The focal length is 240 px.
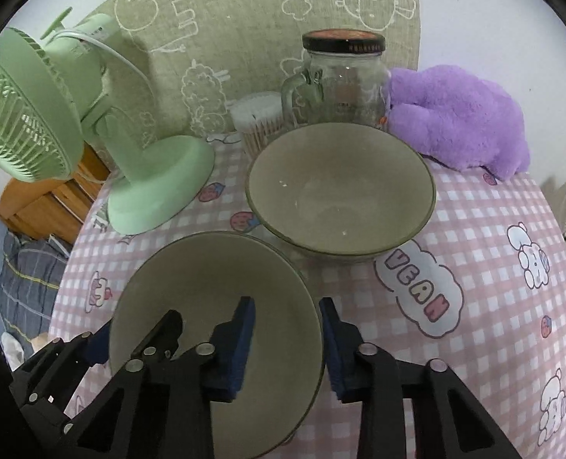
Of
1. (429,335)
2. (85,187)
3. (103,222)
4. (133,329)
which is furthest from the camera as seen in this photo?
(85,187)

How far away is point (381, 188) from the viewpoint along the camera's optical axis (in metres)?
0.173

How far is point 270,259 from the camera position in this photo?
12.1 centimetres

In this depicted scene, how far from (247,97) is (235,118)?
37mm

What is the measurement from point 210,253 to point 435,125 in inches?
9.86

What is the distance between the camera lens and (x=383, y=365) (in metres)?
0.063

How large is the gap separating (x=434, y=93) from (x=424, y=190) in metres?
0.163

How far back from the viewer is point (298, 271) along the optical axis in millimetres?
111

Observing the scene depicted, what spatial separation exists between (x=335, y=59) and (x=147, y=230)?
25.8cm

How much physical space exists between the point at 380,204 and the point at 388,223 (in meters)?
0.026

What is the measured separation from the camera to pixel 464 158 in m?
0.202

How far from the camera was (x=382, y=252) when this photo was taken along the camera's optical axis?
11.2 cm

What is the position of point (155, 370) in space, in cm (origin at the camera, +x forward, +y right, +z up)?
(6.4, -4.5, -4.9)

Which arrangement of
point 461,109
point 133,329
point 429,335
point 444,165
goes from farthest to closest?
point 444,165 → point 461,109 → point 429,335 → point 133,329

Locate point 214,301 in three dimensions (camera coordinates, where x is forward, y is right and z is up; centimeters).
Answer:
(13.8, -4.3, -4.5)

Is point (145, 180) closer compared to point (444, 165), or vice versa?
point (444, 165)

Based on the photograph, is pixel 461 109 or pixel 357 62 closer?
pixel 357 62

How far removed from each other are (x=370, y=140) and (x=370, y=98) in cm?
4.9

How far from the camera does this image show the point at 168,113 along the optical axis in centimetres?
30.1

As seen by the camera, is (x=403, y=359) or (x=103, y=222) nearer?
(x=403, y=359)

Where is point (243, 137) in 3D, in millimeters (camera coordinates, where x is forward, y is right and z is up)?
(233, -41, 96)

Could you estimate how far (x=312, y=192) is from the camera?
18.7 cm

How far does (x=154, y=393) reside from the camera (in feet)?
0.189
